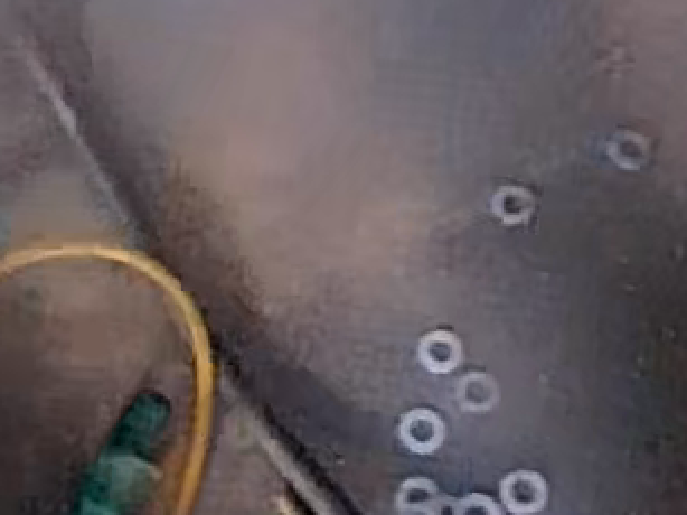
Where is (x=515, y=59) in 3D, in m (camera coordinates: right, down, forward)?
(0.098, -0.114, 0.785)

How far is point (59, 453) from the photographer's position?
664 millimetres

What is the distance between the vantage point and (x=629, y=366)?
27.87 inches

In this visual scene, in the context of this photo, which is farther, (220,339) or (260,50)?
(260,50)

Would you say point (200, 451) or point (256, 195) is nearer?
point (200, 451)

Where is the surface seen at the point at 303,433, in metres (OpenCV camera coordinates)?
(-0.021, 0.090, 0.681)

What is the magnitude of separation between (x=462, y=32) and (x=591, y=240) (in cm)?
14.9

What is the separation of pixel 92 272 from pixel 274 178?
116 millimetres

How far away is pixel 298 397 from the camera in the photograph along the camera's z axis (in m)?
0.689

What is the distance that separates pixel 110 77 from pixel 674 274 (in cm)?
33.2

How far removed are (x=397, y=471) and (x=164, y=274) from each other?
0.162 m

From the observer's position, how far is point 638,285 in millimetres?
725

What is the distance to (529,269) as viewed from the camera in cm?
72.8

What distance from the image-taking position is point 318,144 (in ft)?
2.498

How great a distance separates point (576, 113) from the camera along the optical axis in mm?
771

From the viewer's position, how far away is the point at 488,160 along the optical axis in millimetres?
758

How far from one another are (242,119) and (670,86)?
0.242 m

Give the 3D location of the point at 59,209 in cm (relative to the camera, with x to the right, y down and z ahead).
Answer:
(-15.7, -2.7, 73.0)

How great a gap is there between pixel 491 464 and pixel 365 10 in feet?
0.923

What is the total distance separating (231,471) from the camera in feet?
2.249
